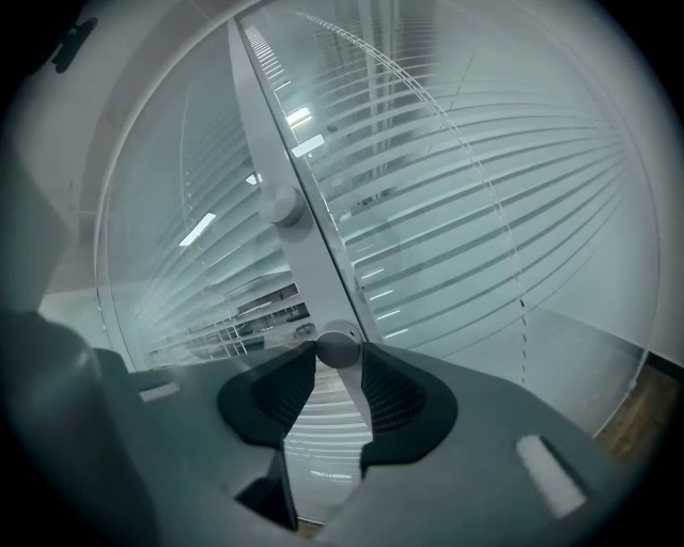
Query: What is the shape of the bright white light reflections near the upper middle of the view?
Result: The bright light reflections are roughly rectangular.
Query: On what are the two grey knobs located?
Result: The two grey knobs are on a long, light grey strip.
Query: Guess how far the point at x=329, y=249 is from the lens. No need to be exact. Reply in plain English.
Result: Maybe 11 cm.
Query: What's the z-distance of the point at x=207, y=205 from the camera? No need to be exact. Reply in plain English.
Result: Looks like 16 cm.
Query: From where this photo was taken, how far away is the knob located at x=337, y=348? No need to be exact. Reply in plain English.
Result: Depth: 10 cm.
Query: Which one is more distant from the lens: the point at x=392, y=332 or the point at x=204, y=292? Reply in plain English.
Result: The farther one is the point at x=204, y=292.
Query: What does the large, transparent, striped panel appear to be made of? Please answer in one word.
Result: Glass
